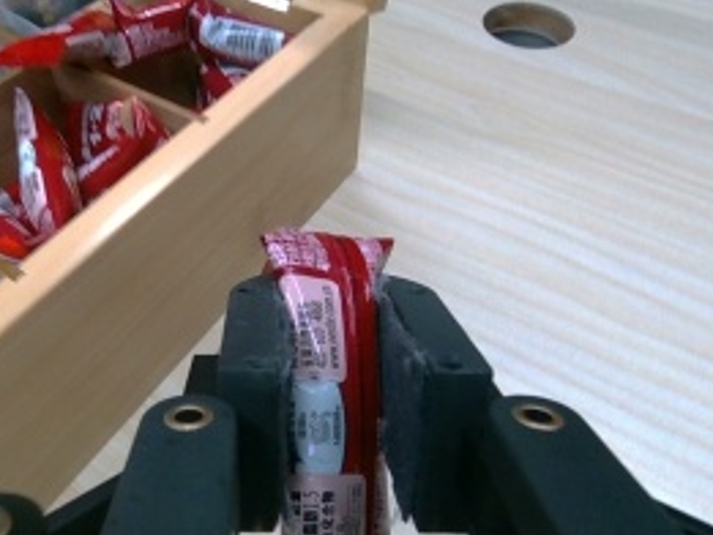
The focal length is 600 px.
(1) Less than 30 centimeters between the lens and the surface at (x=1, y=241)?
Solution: yep
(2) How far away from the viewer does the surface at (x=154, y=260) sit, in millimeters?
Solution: The camera is 164 millimeters from the surface at (x=154, y=260).
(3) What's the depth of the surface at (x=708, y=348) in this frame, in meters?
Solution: Approximately 0.222 meters.
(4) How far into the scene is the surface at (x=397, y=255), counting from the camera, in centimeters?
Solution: I'd estimate 24.2 centimeters.
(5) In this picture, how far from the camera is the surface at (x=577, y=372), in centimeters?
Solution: The surface at (x=577, y=372) sits about 21.3 centimeters away.
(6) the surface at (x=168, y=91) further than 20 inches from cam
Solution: nope
